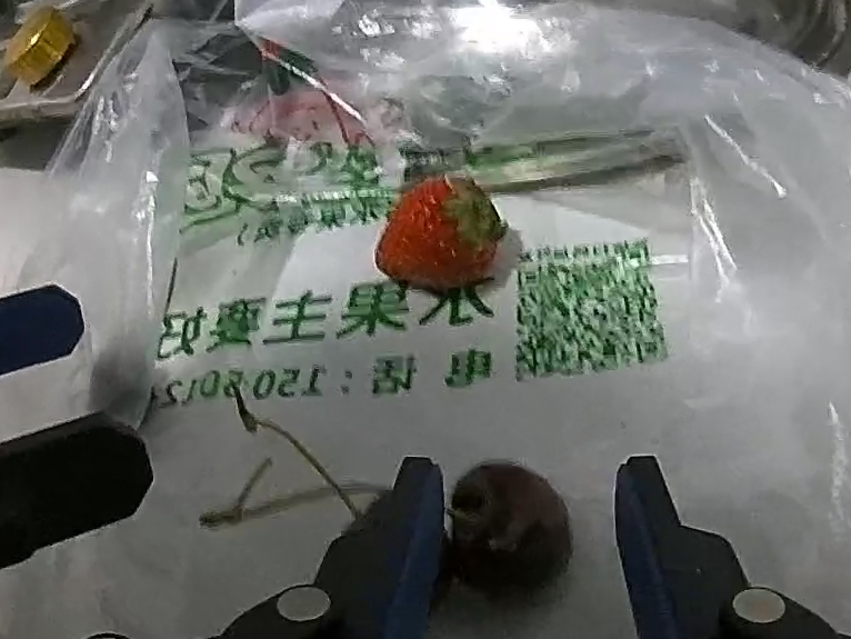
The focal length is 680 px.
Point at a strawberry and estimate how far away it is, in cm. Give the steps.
Position in the image: (440, 238)
Opposite edges: (421, 288), (465, 176)
Apparent size = sqrt((465 - 421)**2 + (288 - 176)**2) = 120 px
True size ~ 3.5 cm
Distance = focal length * true size / apparent size = 680 * 3.5 / 120 = 19.8 cm
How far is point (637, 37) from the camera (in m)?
0.167
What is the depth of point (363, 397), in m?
0.187
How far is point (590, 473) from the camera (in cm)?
15.8
